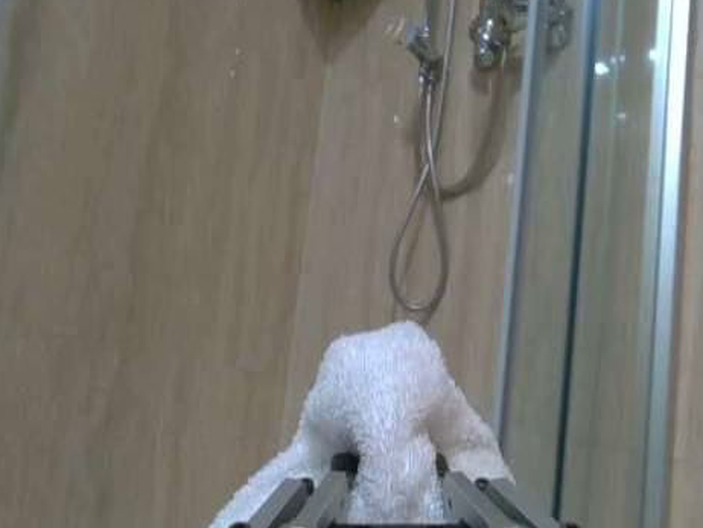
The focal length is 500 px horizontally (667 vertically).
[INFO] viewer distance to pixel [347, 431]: 21.5 cm
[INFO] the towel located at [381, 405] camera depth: 21.4 cm
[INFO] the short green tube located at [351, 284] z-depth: Not found
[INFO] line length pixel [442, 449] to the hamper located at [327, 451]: No hamper in view
